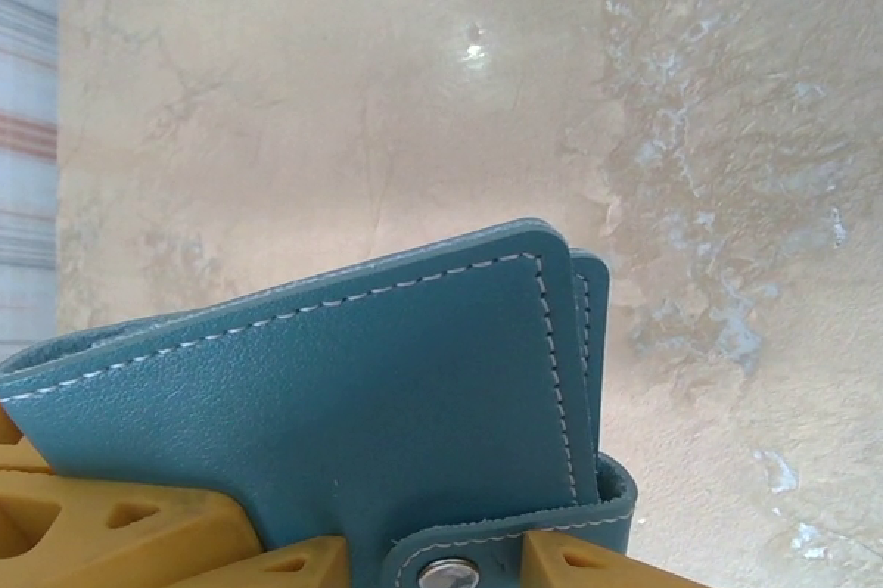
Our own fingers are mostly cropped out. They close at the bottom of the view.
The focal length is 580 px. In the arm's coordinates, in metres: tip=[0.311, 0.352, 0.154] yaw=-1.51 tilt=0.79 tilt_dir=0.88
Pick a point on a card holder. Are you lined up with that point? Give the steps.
Card holder: pixel (348, 400)
Going straight down, the gripper lands at: (435, 559)
Offset right in the picture ≈ 0.004 m
Offset up in the picture ≈ 0.027 m
Picture right, in the arm's axes = (cos(yaw), sin(yaw)) = (cos(-1.51), sin(-1.51)) = (0.061, -0.998)
Picture up, in the arm's axes = (-sin(yaw), cos(yaw)) = (0.998, 0.061)
Move = offset right × picture right + offset up × picture up = 0.004 × (0.061, -0.998) + 0.027 × (0.998, 0.061) = (0.027, -0.002) m
Goal = tip + move = (0.311, 0.352) + (0.027, -0.002) = (0.338, 0.350) m
Length of the move = √(0.027² + (-0.002)²) = 0.027 m
Lined up (within 0.02 m)? 0.027 ≥ 0.02, so no
